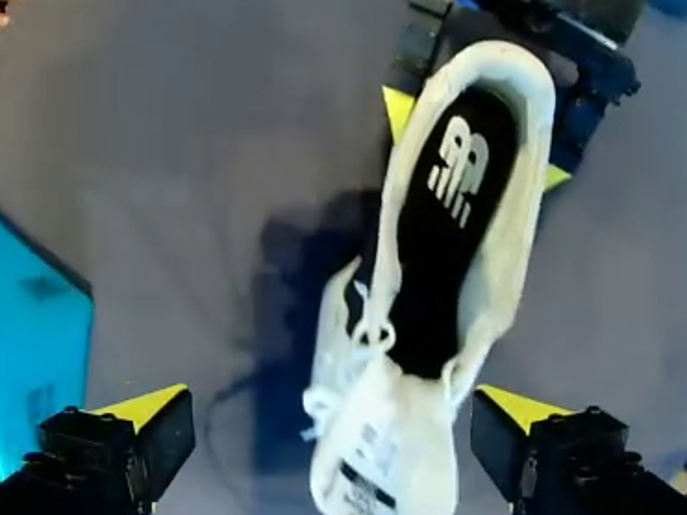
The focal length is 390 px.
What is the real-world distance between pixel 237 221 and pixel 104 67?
202 mm

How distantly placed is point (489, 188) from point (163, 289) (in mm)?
265

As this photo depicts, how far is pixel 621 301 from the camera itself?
0.25 meters

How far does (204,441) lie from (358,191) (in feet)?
0.91

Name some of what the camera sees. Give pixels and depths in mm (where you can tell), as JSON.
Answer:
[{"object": "dark insole", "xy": [460, 189], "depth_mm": 221}, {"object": "shoe", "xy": [421, 345]}]

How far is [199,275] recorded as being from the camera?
300 mm

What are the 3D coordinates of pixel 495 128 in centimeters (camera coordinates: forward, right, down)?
(20.6, 8.8, -7.4)

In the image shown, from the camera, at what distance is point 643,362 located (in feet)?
0.83

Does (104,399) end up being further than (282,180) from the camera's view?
Yes

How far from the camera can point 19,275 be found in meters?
0.28

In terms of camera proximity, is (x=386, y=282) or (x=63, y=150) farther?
(x=63, y=150)

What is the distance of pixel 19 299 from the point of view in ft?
0.84

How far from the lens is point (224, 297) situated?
30.0 centimetres

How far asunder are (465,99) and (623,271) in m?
0.18

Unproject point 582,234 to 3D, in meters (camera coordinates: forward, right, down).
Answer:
(0.247, 0.174, -0.015)

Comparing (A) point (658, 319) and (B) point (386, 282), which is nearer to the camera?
(B) point (386, 282)

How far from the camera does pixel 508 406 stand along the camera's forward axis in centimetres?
9.2

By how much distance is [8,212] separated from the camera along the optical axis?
0.33 m
